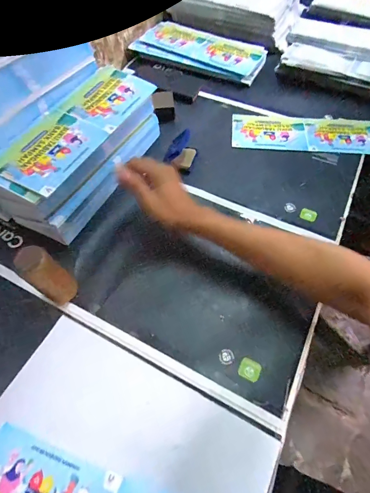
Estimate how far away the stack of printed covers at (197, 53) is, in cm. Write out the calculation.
Edges: (142, 36), (262, 68)
Real span ≈ 32.5 cm
Span in pixels = √((262 - 142)² + (68 - 36)²) = 124 px
Focal length ≈ 300 px
Distance = focal length · real span / span in pixels = 300 · 32.5 / 124 = 78.6 cm
